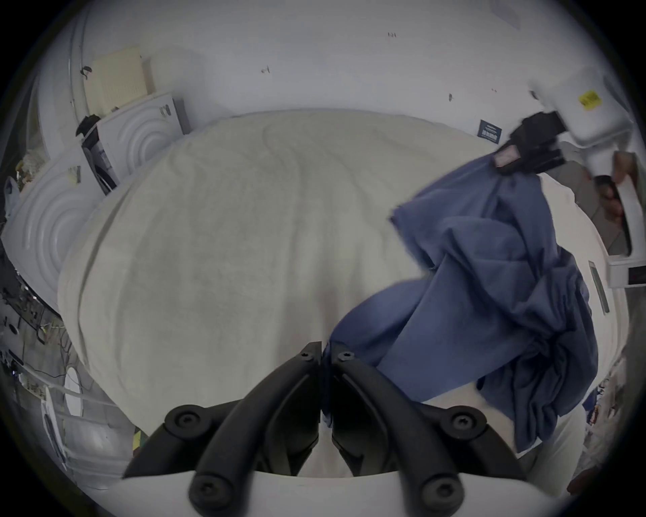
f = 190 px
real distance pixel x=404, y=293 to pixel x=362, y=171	21.7 cm
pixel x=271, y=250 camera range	19.7 cm
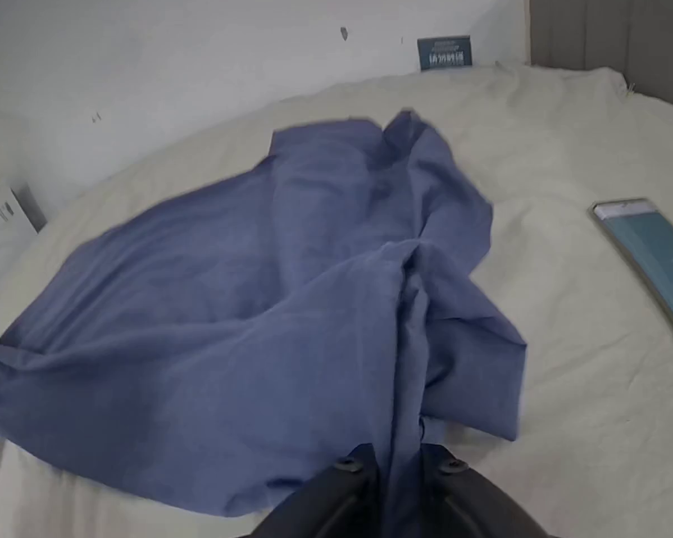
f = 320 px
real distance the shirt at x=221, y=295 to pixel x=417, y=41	103.3 cm
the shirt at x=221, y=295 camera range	22.7 cm
